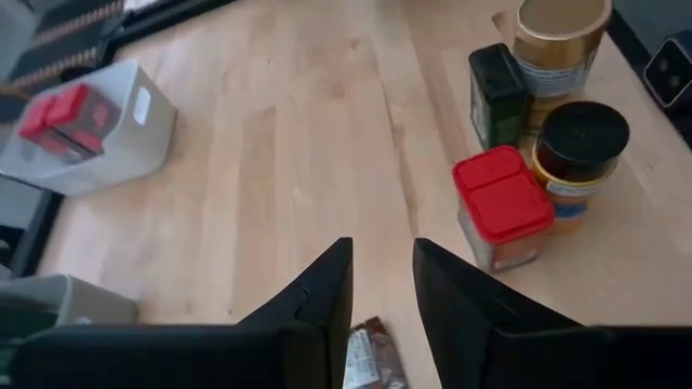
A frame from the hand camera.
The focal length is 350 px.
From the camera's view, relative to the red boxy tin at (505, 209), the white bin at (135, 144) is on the left.
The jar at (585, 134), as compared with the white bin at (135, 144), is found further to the right in the image.
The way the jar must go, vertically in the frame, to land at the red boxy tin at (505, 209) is down.
